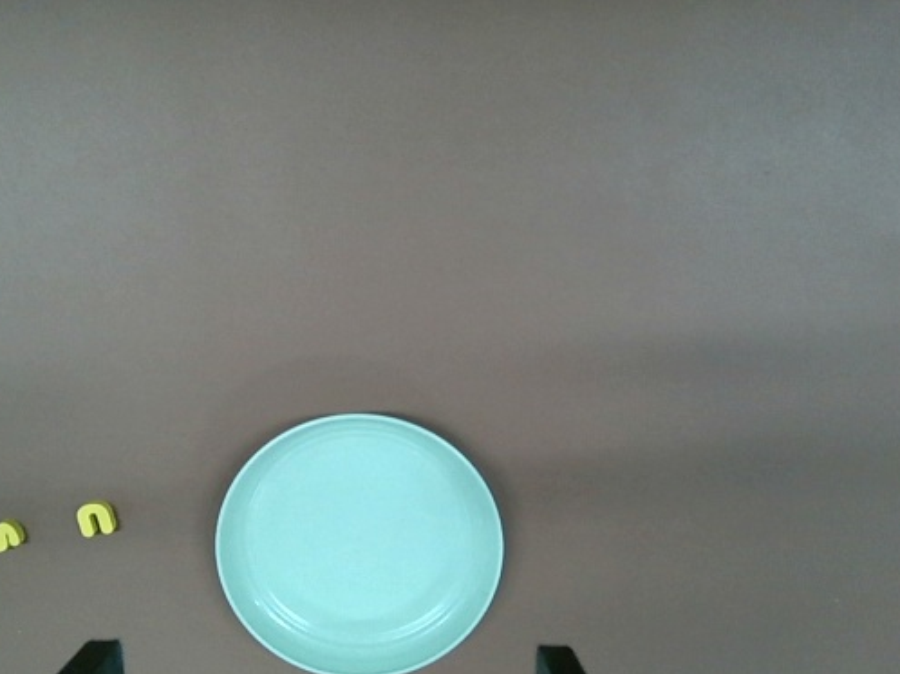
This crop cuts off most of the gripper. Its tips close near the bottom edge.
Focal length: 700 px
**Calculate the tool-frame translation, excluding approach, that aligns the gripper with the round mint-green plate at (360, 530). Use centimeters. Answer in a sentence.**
In the tool frame, pointing the fingers straight at the round mint-green plate at (360, 530) calls for a shift of 0.2 cm left and 6.8 cm down.

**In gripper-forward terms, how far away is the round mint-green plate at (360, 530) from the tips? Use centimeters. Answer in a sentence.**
For the fingertips to be even with the round mint-green plate at (360, 530), the arm must advance 33.0 cm.

